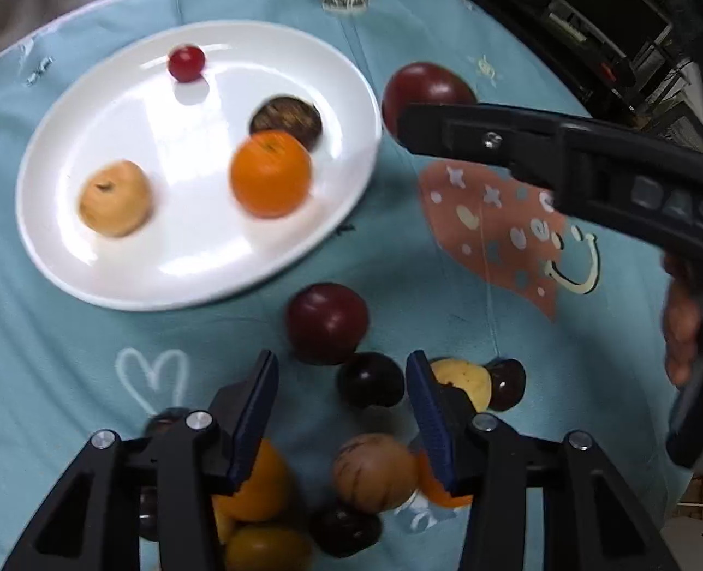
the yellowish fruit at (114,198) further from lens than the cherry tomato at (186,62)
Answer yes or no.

No.

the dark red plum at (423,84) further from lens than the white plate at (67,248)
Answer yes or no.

No.

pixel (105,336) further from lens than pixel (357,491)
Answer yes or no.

Yes.

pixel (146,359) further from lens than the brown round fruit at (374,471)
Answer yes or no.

Yes.

